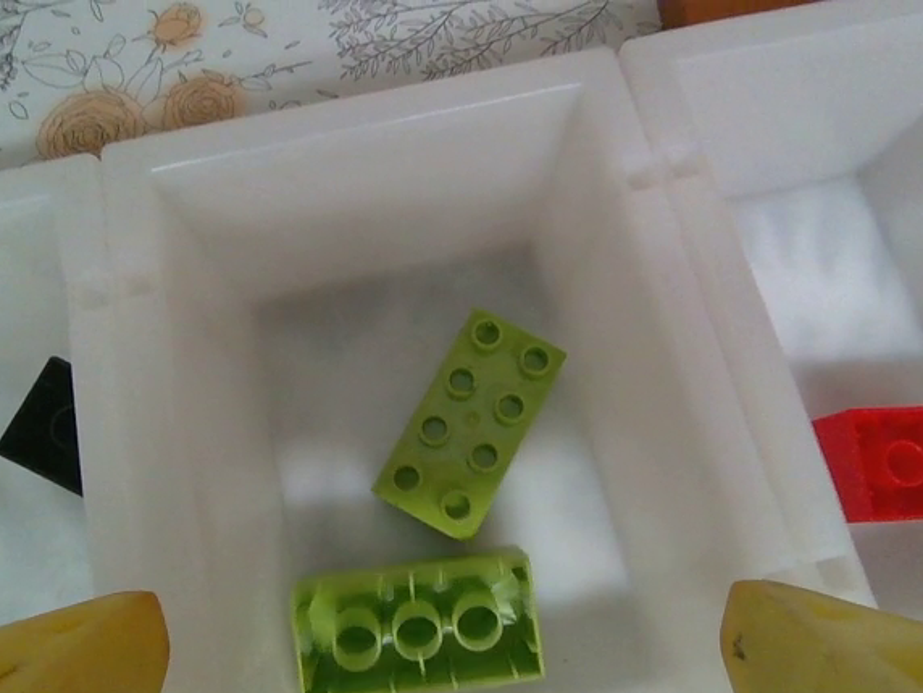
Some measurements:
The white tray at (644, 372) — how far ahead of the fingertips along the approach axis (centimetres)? 6.4 cm
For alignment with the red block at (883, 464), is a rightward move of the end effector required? yes
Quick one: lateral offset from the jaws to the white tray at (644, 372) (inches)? 1.9 in right
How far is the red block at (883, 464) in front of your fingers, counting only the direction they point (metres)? 0.081 m
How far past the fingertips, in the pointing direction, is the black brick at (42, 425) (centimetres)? 8.8 cm
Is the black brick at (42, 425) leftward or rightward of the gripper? left
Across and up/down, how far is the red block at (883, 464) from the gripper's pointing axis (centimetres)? 12.6 cm right; 2.5 cm down
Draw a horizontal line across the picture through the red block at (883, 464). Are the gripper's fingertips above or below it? below
